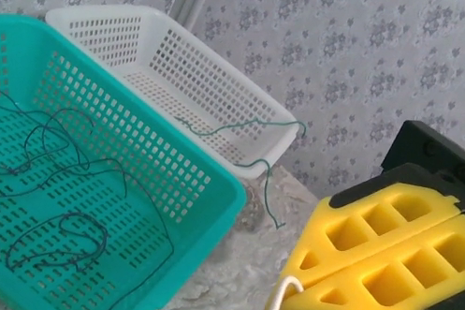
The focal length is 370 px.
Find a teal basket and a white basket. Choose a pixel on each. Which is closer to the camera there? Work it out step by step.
Teal basket: at (86, 236), depth ≈ 39.9 cm
White basket: at (149, 51), depth ≈ 67.8 cm
Comparison: 39.9 < 67.8
Answer: teal basket
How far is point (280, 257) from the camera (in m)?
0.554
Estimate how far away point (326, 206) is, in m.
0.117
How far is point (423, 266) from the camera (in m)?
0.102
